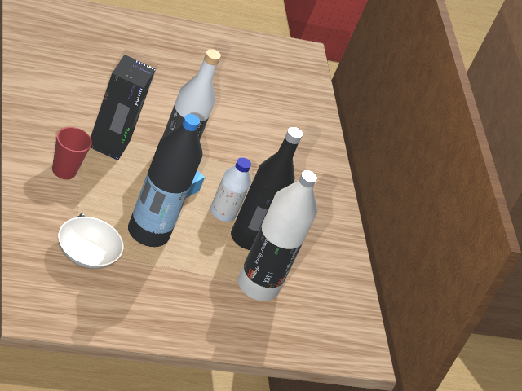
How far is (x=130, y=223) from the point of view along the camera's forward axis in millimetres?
3240

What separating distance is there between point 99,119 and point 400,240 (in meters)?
0.685

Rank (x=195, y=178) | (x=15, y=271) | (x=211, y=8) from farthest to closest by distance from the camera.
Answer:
1. (x=211, y=8)
2. (x=195, y=178)
3. (x=15, y=271)

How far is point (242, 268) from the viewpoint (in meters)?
3.226

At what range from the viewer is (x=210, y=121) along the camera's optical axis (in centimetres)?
356.7

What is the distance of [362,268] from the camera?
3.386 meters

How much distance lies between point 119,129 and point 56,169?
15.7 cm

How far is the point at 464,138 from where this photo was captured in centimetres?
319.7

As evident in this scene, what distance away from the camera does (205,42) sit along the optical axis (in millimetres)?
3763

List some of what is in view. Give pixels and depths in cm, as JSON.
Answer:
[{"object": "box", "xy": [121, 107], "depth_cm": 329.3}, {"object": "bottle", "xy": [166, 184], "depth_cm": 311.8}]

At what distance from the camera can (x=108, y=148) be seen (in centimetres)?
337.0

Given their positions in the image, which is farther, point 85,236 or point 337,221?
point 337,221

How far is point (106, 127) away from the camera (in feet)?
10.948

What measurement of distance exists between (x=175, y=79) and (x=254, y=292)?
2.113 ft

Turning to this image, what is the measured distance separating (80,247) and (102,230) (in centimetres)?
5.7

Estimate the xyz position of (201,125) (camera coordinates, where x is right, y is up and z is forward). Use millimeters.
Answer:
(-122, 143, 3333)

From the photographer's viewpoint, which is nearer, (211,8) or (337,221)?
(337,221)

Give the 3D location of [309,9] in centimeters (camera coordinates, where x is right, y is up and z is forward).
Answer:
(15.2, 58.2, 506.7)
